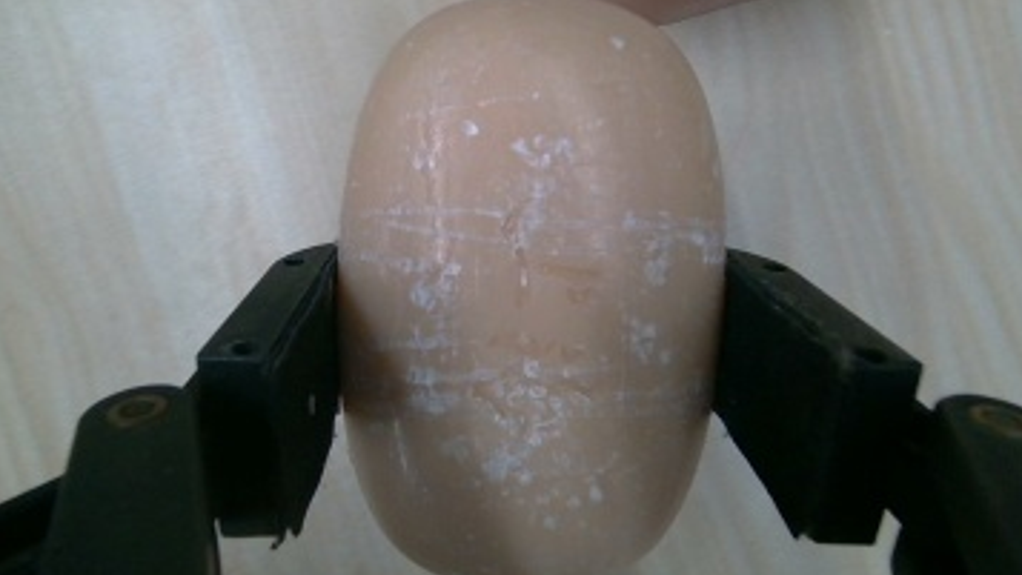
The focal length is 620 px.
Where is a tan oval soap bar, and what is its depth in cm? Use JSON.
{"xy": [533, 241], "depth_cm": 7.4}
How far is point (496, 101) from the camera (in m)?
0.075
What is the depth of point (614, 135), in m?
0.075
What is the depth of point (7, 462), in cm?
15.2
